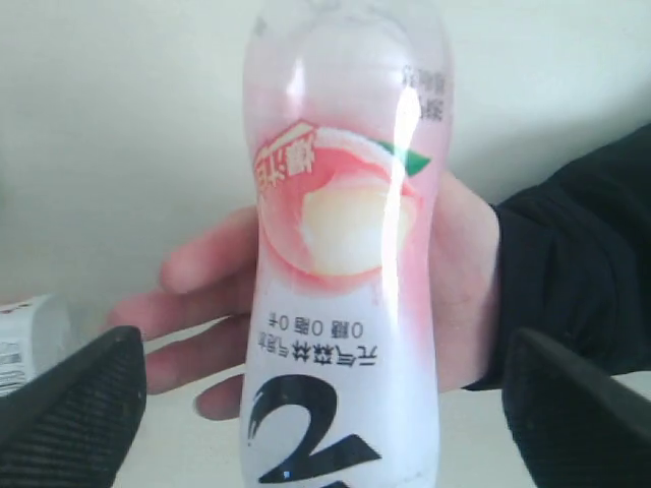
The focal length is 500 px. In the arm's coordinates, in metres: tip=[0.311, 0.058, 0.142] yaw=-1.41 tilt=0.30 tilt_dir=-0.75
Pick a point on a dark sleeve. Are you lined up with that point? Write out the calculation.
Dark sleeve: at (580, 264)
Spot straight below the gripper: (330, 366)
Gap right in the picture ≈ 0.111 m
Gap up in the picture ≈ 0.008 m
Picture right, in the arm's axes = (cos(yaw), sin(yaw)) = (cos(-1.41), sin(-1.41)) = (0.160, -0.987)
Picture up, in the arm's axes = (-sin(yaw), cos(yaw)) = (0.987, 0.160)
Move = gap right × picture right + gap up × picture up = 0.111 × (0.160, -0.987) + 0.008 × (0.987, 0.160) = (0.026, -0.108) m
Target = tip + move = (0.311, 0.058) + (0.026, -0.108) = (0.337, -0.050) m
Length of the move = √(0.026² + (-0.108)²) = 0.111 m
Lined up (within 0.02 m)? 0.111 ≥ 0.02, so no
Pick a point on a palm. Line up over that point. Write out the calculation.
Palm: at (204, 276)
Spot straight below the gripper: (330, 366)
Gap right in the picture ≈ -0.027 m
Gap up in the picture ≈ 0.008 m
Picture right, in the arm's axes = (cos(yaw), sin(yaw)) = (cos(-1.41), sin(-1.41)) = (0.160, -0.987)
Picture up, in the arm's axes = (-sin(yaw), cos(yaw)) = (0.987, 0.160)
Move = gap right × picture right + gap up × picture up = -0.027 × (0.160, -0.987) + 0.008 × (0.987, 0.160) = (0.004, 0.028) m
Target = tip + move = (0.311, 0.058) + (0.004, 0.028) = (0.315, 0.086) m
Length of the move = √(0.004² + 0.028²) = 0.028 m
Lined up before moving (within 0.02 m)? 0.028 ≥ 0.02, so no
